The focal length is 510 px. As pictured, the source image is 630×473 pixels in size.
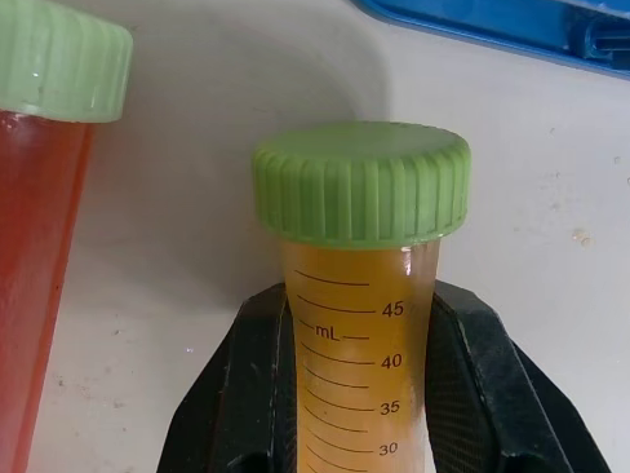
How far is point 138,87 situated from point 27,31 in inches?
0.90

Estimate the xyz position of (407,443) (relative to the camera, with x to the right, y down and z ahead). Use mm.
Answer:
(17, 39, 95)

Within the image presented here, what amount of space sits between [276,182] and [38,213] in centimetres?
3.9

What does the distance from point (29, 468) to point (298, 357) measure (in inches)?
2.67

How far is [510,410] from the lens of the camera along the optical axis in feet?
0.21

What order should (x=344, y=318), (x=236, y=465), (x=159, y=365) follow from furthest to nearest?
(x=159, y=365)
(x=344, y=318)
(x=236, y=465)

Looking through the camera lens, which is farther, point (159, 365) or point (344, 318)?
point (159, 365)

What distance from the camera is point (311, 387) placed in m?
0.09

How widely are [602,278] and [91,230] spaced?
11.6cm

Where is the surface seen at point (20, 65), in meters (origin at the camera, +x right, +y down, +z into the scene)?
(-0.037, -0.021, 0.062)

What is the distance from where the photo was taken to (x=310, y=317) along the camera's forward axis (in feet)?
0.28

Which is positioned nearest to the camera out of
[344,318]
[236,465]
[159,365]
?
[236,465]

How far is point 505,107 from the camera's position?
101 millimetres

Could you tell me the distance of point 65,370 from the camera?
3.86 inches

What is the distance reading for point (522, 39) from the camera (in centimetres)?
9.5

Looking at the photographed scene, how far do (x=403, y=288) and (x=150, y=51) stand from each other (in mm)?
56

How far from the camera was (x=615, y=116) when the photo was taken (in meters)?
0.11

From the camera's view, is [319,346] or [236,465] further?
[319,346]

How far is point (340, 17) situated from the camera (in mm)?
88

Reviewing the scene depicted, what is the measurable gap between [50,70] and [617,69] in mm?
98

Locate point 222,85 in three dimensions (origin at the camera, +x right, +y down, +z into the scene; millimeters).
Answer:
(-16, -26, 87)

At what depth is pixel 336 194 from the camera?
0.07 meters
